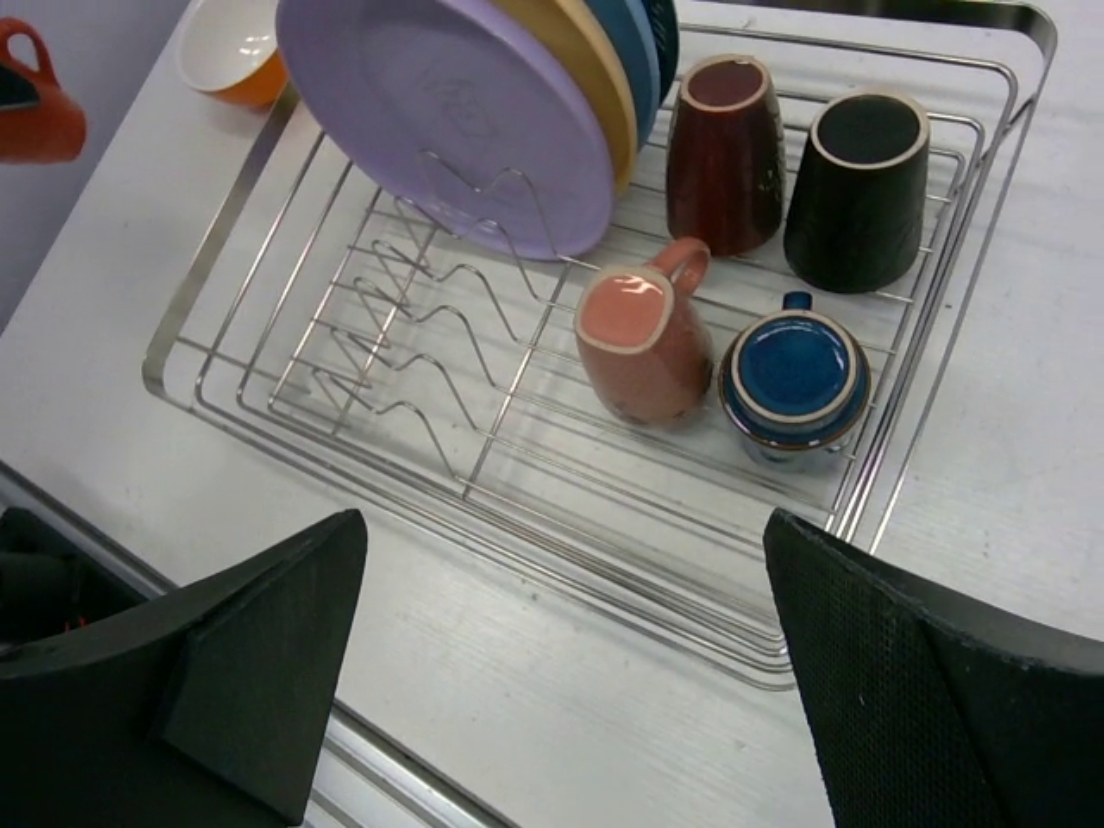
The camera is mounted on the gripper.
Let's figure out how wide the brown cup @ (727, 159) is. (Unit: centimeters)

5.7 cm

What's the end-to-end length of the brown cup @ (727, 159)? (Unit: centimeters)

10.0 cm

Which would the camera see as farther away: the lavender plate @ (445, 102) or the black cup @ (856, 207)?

The lavender plate

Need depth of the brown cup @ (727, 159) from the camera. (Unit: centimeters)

32.8 cm

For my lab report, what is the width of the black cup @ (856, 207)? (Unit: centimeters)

5.7 cm

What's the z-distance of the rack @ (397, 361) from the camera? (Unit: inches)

18.6 in

